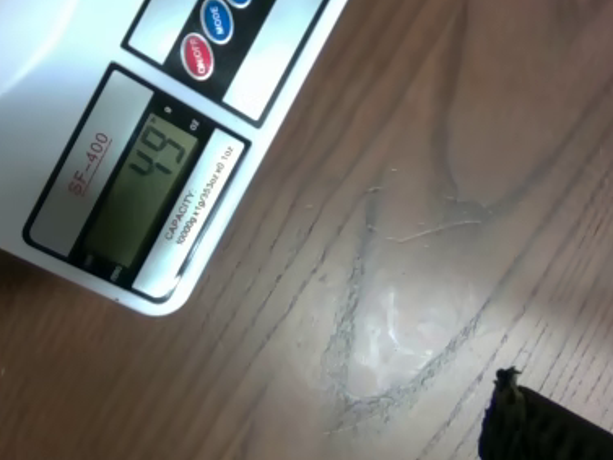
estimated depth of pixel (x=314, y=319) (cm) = 22.0
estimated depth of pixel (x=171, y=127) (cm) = 18.1
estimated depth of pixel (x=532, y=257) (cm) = 24.2
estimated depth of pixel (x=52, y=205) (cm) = 17.0
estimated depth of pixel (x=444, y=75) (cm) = 22.5
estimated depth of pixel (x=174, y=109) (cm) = 18.0
